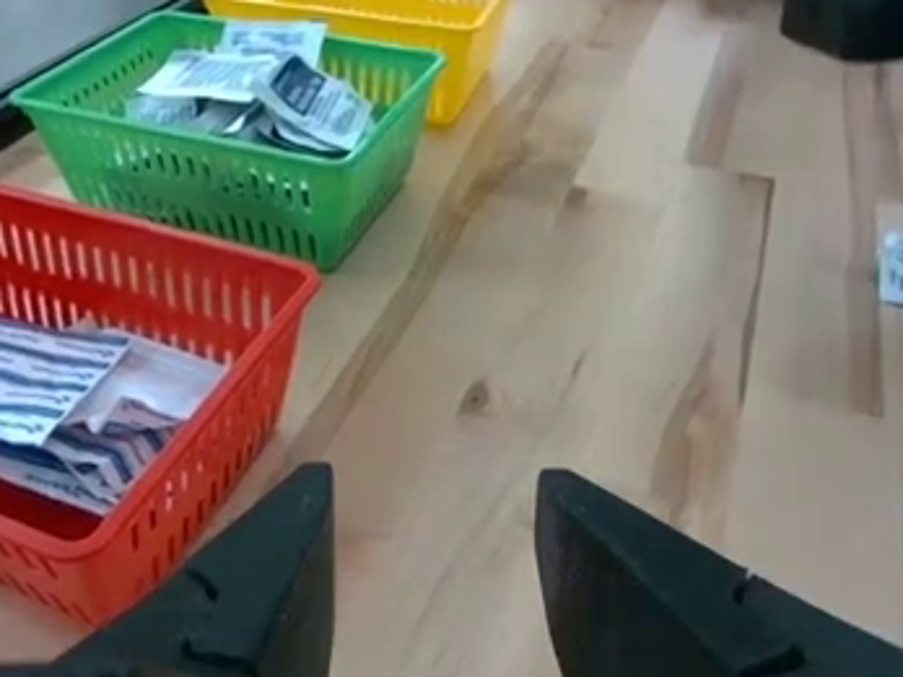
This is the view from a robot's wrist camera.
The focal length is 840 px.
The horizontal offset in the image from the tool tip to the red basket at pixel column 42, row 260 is 12.1 centimeters left.
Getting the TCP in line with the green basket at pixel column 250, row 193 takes 5.5 centimeters left and 0.4 centimeters up.
